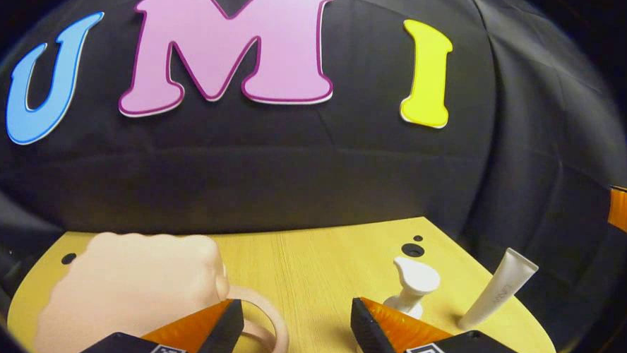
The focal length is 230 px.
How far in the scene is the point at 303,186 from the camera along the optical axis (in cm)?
45.8

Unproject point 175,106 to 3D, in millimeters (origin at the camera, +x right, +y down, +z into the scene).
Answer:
(-224, -141, 311)

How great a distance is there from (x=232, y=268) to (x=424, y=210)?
1.741ft

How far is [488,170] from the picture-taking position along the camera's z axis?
585mm

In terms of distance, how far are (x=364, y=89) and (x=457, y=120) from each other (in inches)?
11.50

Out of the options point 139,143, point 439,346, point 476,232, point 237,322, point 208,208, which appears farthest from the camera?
point 476,232

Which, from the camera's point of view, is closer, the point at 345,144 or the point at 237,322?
the point at 237,322

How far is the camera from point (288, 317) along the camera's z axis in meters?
0.284

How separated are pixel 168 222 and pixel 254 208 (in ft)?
0.683

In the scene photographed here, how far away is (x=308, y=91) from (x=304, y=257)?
1.194 ft

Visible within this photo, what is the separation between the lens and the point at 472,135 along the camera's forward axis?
524 mm

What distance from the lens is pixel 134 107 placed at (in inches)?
11.09

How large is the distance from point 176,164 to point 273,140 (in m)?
0.186

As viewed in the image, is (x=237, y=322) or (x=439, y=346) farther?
(x=237, y=322)

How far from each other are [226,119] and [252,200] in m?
0.193

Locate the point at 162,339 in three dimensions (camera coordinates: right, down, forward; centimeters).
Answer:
(-7.0, 8.4, 6.0)

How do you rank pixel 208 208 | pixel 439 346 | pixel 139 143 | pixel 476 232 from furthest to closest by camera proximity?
1. pixel 476 232
2. pixel 208 208
3. pixel 139 143
4. pixel 439 346

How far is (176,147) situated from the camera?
0.345m

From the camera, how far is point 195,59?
28.7cm

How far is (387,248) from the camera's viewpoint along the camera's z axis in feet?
1.558

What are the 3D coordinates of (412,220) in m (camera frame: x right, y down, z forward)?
(0.291, 0.138, 0.602)

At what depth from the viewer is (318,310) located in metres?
0.302

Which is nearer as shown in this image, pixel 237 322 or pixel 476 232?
pixel 237 322
